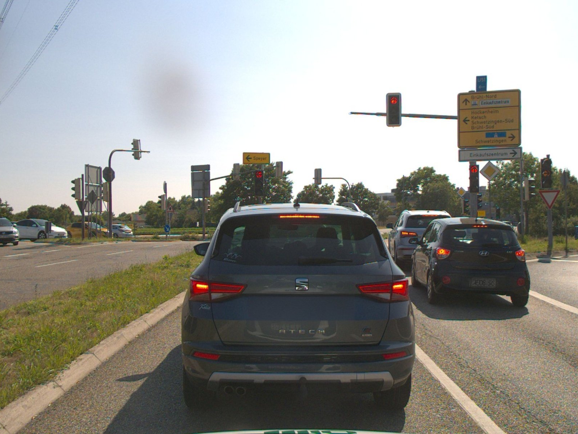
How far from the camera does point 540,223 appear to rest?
6669 cm

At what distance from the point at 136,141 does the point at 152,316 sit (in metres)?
33.6

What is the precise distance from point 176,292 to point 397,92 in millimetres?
17194

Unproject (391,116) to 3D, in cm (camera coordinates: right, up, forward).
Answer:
(442, 413, 2515)

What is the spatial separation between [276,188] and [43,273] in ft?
176

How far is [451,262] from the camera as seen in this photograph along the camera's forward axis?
9924 mm

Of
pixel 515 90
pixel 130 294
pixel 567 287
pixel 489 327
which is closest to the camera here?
pixel 489 327

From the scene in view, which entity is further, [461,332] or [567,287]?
[567,287]

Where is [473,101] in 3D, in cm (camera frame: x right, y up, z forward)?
(775, 462, 2466)

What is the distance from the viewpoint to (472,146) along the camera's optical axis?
81.0ft

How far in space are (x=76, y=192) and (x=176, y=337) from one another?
2712 centimetres

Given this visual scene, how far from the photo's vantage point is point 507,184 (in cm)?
6571

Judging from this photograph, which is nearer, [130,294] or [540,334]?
[540,334]

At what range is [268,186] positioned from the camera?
68.0 meters

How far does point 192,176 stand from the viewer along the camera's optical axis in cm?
5269

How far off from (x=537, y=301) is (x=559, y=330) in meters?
2.67

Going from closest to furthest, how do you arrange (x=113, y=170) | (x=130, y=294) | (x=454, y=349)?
(x=454, y=349)
(x=130, y=294)
(x=113, y=170)

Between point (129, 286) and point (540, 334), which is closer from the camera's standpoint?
point (540, 334)

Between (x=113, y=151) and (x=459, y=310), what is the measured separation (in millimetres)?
31074

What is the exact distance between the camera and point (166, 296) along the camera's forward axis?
994 centimetres

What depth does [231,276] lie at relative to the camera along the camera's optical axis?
158 inches

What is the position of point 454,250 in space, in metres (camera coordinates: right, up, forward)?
(2.85, -0.54, 10.09)

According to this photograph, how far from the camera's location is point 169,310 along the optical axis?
29.8 feet
